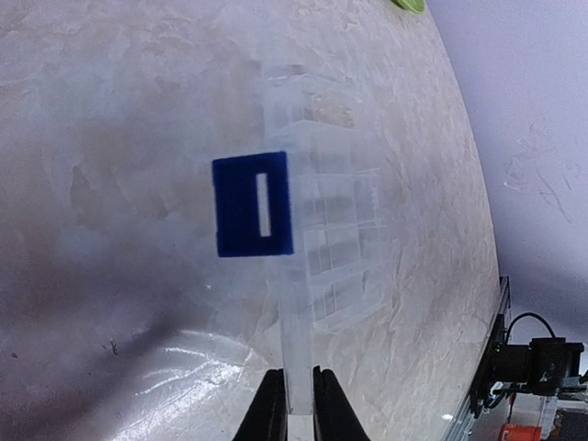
Operator: What's the camera-distance offset of the surface at (220, 356) beyond the surface at (95, 380) (mm)? No need to be exact.
Robot: roughly 37 millimeters
Operator: Okay, how far behind the surface at (236, 310) does the surface at (313, 190) sit (mm)? No need to be exact.
Robot: roughly 42 millimeters
Operator: Between the surface at (537, 143) and the surface at (279, 27), what's closest to the camera?
Robot: the surface at (279, 27)
Operator: Distance, the surface at (279, 27) to the surface at (220, 356) (mm)? No need to be exact.
Robot: roughly 182 millimeters
Operator: Give me the direct distance from the surface at (95, 380) to the surface at (236, 310). (Unit: mm) No need to be exact.
Robot: roughly 66 millimeters
Operator: Looking at this photo, what's the depth of the surface at (514, 121) (mm)? No need to be exact.
Robot: roughly 474 millimeters
